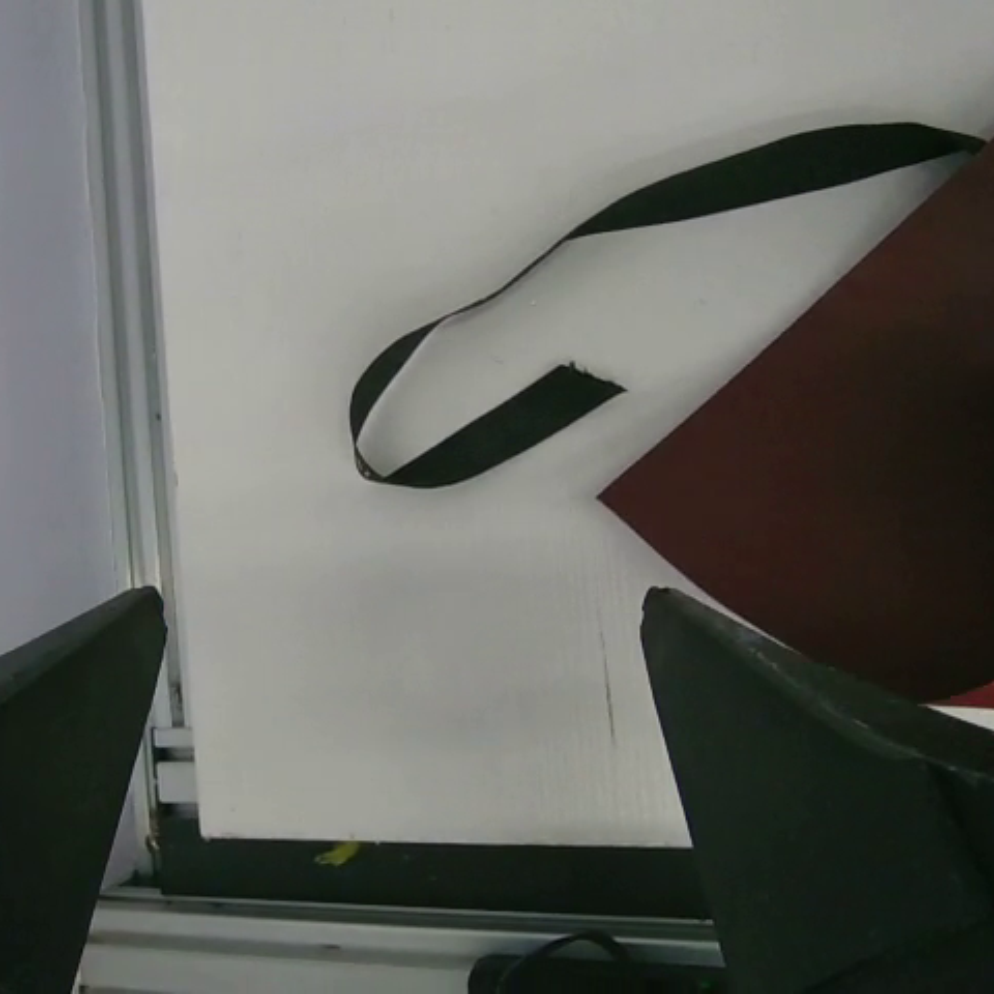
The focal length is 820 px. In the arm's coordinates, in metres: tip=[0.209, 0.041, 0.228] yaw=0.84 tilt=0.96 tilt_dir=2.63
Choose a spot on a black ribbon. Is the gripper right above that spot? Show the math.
Black ribbon: pixel (833, 156)
Spot straight below the gripper: (554, 569)
Offset right in the picture ~ 0.115 m
Offset up in the picture ~ 0.167 m
Picture right, in the arm's axes = (cos(yaw), sin(yaw)) = (cos(0.84), sin(0.84)) = (0.667, 0.745)
Picture up, in the arm's axes = (-sin(yaw), cos(yaw)) = (-0.745, 0.667)
Move = offset right * picture right + offset up * picture up = 0.115 * (0.667, 0.745) + 0.167 * (-0.745, 0.667) = (-0.048, 0.197) m
New position = tip + move = (0.209, 0.041) + (-0.048, 0.197) = (0.161, 0.238) m
Length of the move = sqrt((-0.048)**2 + 0.197**2) = 0.203 m
Lined up (within 0.02 m)? 0.203 >= 0.02, so no
